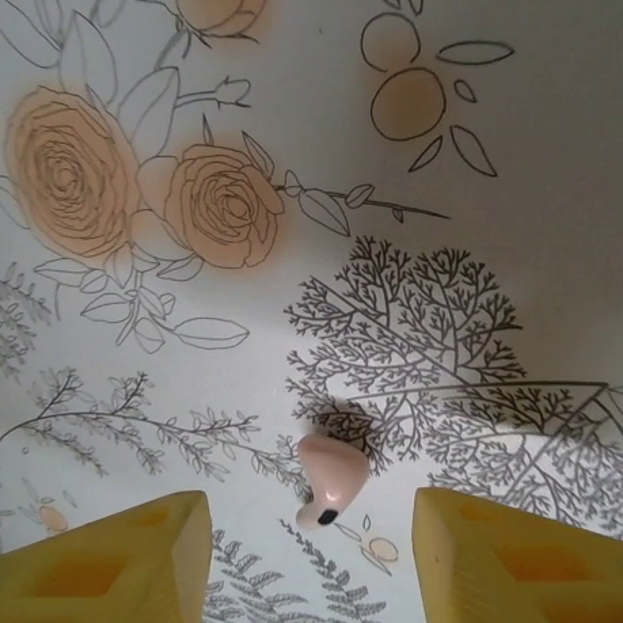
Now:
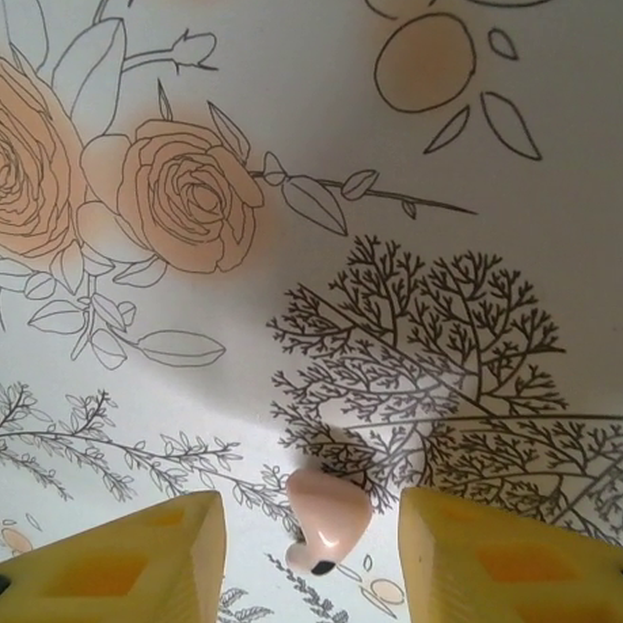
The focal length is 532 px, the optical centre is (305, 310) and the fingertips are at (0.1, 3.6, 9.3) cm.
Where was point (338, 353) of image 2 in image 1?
[342, 334]
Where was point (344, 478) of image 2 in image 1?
[347, 444]
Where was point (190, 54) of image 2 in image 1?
[229, 95]
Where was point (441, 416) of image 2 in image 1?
[426, 386]
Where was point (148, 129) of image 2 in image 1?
[193, 152]
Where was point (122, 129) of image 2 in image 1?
[172, 152]
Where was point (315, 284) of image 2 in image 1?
[324, 276]
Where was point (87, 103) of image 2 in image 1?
[145, 131]
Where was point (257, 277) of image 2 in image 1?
[277, 271]
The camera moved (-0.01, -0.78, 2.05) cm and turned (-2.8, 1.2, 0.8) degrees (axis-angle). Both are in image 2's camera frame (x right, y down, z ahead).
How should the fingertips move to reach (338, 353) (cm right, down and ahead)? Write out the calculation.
In image 1: (342, 334)
Lens distortion: small
Corrected for the turn = (342, 334) rotated by (2.8, -1.2, -0.8) degrees = (331, 308)
Parallax in y = 308 - 353 = -45 px
Pixels from centre = 308 - 310 = -2 px
Depth = (focal length * move down - pixels from centre * move ahead) / parallax = (532 * (-0.78) - (-2) * 2.05) / (-45) = (-414.96 - (-4.1)) / (-45) = -410.86 / (-45) = 9.1 cm
Right of the camera = (x - centre x) * depth / focal length = (338 - 305) * 9.1 / 532 = 0.6 cm
Down from the camera = (y - centre y) * depth / focal length = (353 - 310) * 9.1 / 532 = 0.7 cm
Offset = (right, down, depth) - fingertips = (0.6, 0.7, 9.1) - (0.1, 3.6, 9.3) = (0.5, -2.9, -0.2) cm
Would the fingertips close on that exact spot? no
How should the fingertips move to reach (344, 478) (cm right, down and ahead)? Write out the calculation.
In image 1: (347, 444)
Lens distortion: small
Corrected for the turn = (347, 444) rotated by (2.8, -1.2, -0.8) degrees = (337, 416)
Parallax in y = 416 - 478 = -62 px
Pixels from centre = 416 - 310 = 106 px
Depth = (focal length * move down - pixels from centre * move ahead) / parallax = (532 * (-0.78) - 106 * 2.05) / (-62) = (-414.96 - 217.3) / (-62) = -632.26 / (-62) = 10.2 cm
Right of the camera = (x - centre x) * depth / focal length = (344 - 305) * 10.2 / 532 = 0.7 cm
Down from the camera = (y - centre y) * depth / focal length = (478 - 310) * 10.2 / 532 = 3.2 cm
Offset = (right, down, depth) - fingertips = (0.7, 3.2, 10.2) - (0.1, 3.6, 9.3) = (0.6, -0.4, 0.9) cm
Would the fingertips close on that exact spot? maybe
